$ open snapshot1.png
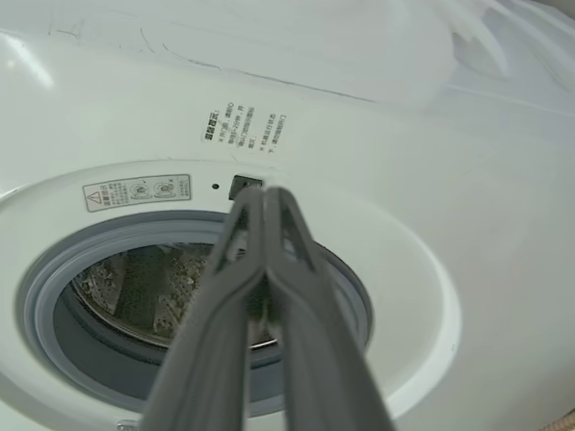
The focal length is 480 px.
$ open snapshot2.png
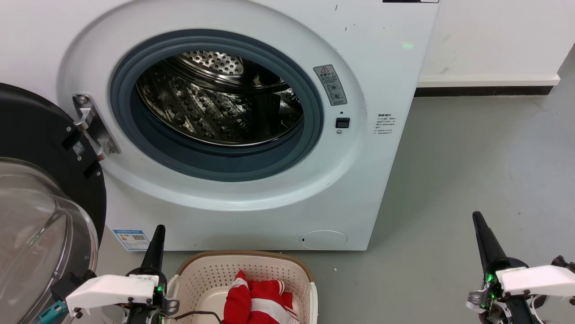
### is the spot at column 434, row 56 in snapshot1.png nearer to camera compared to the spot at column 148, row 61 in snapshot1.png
No.

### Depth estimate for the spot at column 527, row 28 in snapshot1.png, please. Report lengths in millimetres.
593 mm.

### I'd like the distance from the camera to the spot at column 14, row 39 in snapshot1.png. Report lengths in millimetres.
248 mm.

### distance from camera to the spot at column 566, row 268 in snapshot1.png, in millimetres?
414 mm.

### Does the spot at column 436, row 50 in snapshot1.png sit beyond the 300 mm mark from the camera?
Yes.

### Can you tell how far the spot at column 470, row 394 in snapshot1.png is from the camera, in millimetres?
551 mm.

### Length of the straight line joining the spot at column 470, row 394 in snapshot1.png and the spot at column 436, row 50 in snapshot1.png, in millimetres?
373 mm.

